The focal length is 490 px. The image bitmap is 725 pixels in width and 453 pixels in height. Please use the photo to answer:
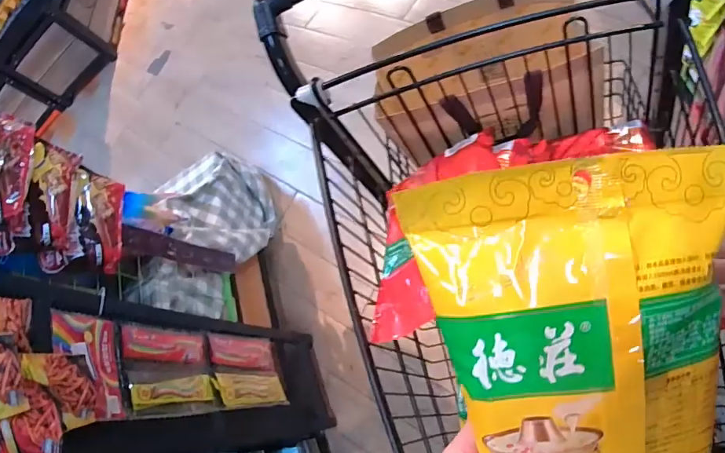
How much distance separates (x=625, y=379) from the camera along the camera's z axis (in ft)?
0.66

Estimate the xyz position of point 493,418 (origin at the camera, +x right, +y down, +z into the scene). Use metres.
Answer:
(0.068, 0.105, 0.243)

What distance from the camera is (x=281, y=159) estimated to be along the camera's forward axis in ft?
6.24

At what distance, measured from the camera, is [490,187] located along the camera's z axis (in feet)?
0.73

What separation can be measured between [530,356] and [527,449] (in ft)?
0.21

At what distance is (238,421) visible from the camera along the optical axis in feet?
4.08

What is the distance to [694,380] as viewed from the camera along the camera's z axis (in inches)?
7.99

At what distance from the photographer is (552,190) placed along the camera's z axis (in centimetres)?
21.5

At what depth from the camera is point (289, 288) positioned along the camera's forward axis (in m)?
1.70

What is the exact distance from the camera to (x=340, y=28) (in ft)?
7.42

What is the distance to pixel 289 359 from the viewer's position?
1509 millimetres

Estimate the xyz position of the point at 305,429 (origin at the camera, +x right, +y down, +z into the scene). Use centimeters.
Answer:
(-20.1, 60.5, 138.9)

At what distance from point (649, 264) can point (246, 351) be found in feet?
3.82

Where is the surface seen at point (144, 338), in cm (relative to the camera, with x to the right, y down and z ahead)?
(-47.7, 21.3, 93.6)
